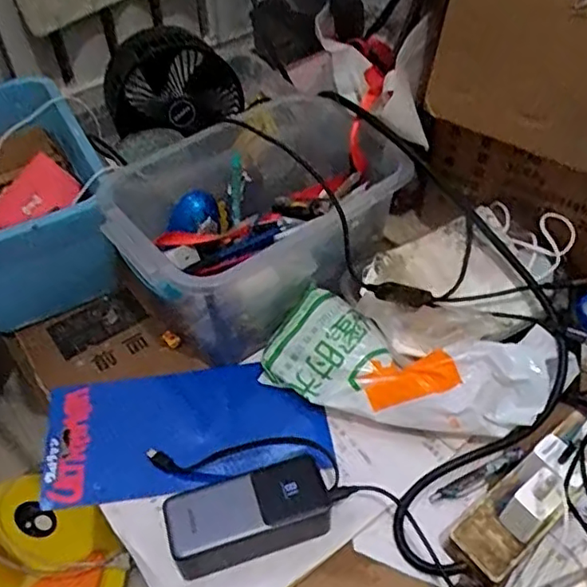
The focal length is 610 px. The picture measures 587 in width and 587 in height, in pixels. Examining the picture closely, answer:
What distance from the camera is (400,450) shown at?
56.1cm

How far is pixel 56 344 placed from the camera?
692 millimetres

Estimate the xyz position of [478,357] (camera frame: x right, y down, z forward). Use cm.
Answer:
(16.6, 5.7, 54.9)

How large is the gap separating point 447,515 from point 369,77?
440mm

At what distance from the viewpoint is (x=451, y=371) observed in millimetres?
545

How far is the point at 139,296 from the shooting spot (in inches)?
28.90

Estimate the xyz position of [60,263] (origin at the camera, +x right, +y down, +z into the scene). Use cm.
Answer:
(-25.7, -3.3, 67.5)

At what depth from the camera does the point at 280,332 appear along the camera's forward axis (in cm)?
60.7

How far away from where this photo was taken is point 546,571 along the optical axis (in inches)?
18.94

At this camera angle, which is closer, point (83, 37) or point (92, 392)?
point (92, 392)

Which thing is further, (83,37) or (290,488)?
(83,37)

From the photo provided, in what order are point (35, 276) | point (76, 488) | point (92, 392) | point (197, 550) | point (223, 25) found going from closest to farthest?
point (197, 550) < point (76, 488) < point (92, 392) < point (35, 276) < point (223, 25)

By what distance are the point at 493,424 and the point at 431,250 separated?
0.19 metres

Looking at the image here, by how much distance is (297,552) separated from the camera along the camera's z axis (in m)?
0.50

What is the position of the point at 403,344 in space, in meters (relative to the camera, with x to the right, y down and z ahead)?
(0.105, 0.048, 0.584)

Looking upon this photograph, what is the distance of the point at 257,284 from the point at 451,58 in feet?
0.97

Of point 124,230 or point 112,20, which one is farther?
point 112,20

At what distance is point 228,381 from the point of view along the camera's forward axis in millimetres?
604

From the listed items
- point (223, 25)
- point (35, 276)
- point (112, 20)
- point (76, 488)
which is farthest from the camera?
point (223, 25)

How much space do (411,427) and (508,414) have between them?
8.7 cm

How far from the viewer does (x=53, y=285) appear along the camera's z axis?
28.61 inches

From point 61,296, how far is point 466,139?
51.2cm

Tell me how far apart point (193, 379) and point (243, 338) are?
6.5 cm
